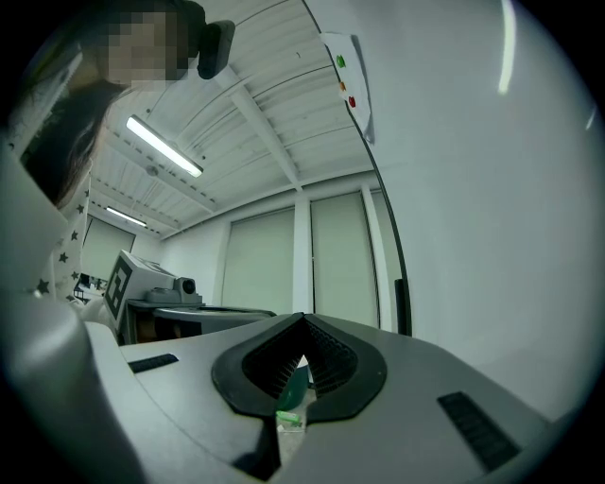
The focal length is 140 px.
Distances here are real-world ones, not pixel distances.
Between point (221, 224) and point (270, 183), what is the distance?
55.51 inches

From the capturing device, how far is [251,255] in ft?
7.990

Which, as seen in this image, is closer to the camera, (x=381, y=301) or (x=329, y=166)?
(x=381, y=301)

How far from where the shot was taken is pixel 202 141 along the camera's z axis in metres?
1.548

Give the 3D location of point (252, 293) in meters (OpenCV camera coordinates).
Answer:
(-0.840, 0.873, 2.197)

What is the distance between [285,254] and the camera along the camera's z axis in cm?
221.0

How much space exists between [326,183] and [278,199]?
34.60 inches

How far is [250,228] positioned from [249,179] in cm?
91.1

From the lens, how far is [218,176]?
218.4cm

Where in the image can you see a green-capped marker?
(288,417)

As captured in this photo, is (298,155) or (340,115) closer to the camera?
(340,115)

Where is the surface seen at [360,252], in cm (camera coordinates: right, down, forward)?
(75.6, 16.5, 182.7)

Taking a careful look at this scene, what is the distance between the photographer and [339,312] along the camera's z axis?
5.537 feet

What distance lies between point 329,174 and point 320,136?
0.570 meters

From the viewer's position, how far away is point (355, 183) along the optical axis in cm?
203.6

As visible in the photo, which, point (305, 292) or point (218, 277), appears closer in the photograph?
point (305, 292)

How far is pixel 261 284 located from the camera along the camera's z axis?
2199 mm

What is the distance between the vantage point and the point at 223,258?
2608 millimetres
